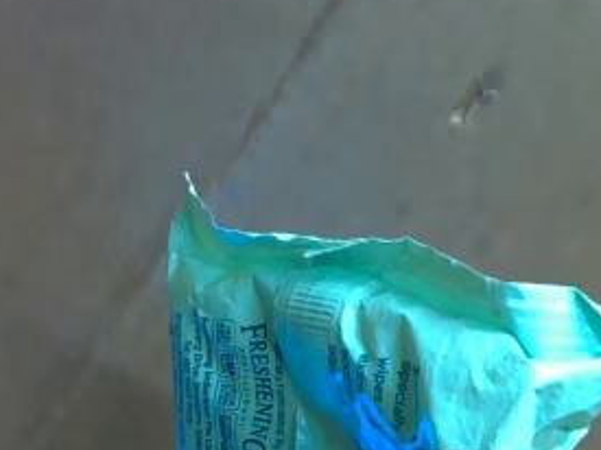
the spot at pixel (385, 57) distance from viewpoint: 198 millimeters
camera range to the spot at pixel (477, 263): 213 millimeters
depth reading for the spot at pixel (451, 121): 201 millimeters
the spot at pixel (53, 99) to the spot at pixel (366, 140) straight line: 84 millimeters
the spot at pixel (165, 79) camera depth: 206 millimeters
depth reading for the spot at pixel (53, 99): 210 millimeters
